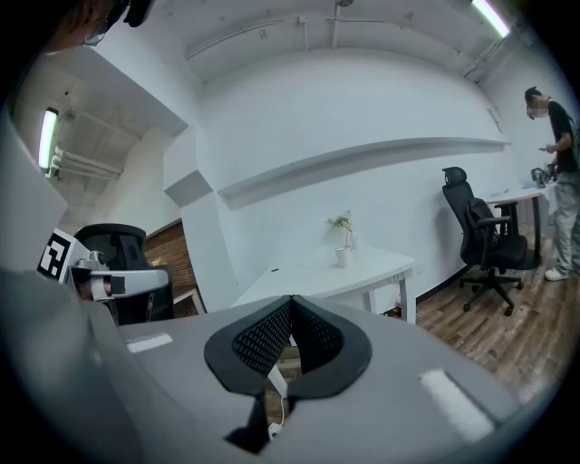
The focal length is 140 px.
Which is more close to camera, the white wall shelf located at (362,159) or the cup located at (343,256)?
The cup.
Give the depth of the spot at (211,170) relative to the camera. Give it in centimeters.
About 97.8 cm.
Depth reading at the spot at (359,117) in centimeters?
About 84.6 cm.
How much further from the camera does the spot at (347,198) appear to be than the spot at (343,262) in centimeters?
About 38.4 cm.
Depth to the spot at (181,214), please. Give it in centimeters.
About 100.8 cm.
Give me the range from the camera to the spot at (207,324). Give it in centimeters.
About 5.0 cm.
